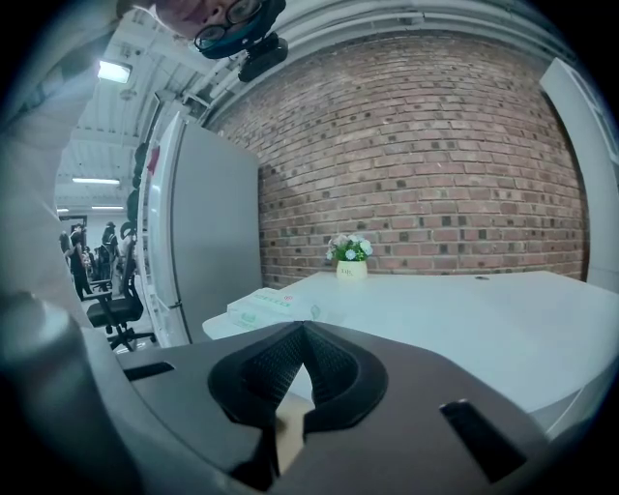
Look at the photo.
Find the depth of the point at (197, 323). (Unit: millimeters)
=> 496 mm
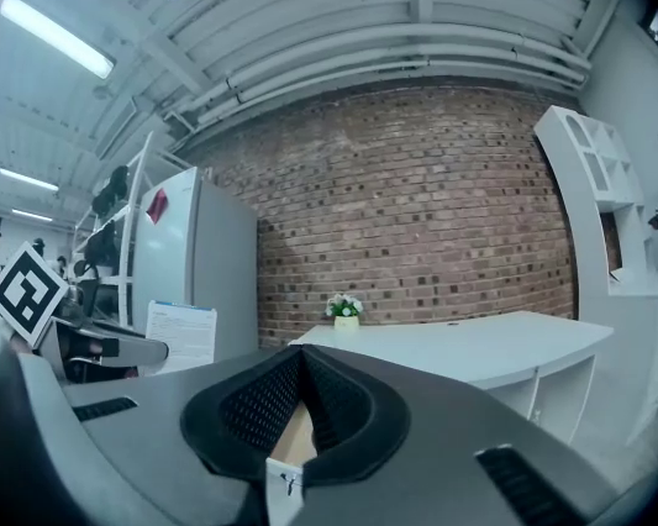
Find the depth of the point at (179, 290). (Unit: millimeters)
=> 577 mm
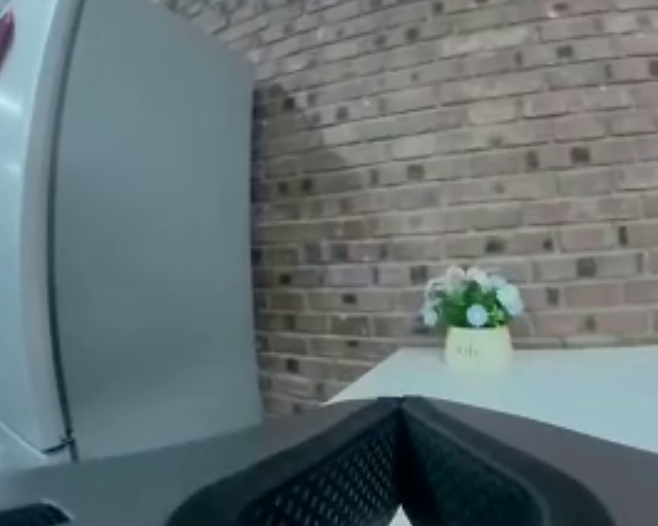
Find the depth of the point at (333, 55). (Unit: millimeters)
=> 863 mm
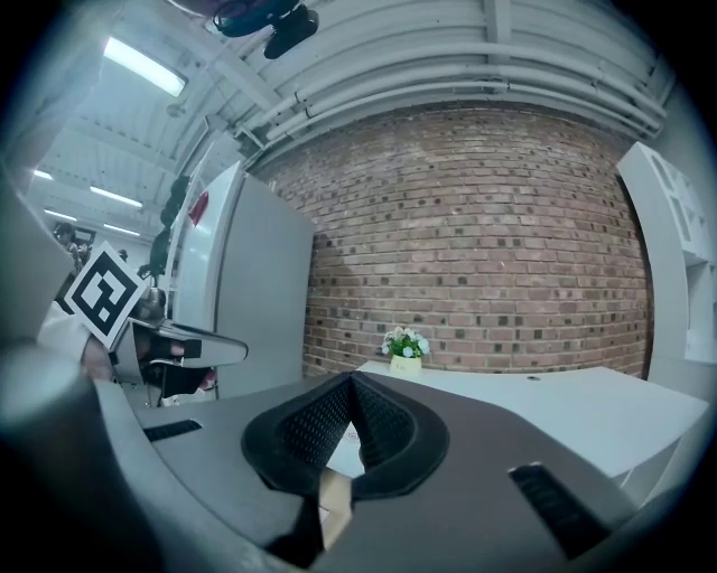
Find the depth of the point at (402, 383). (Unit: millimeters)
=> 84 mm
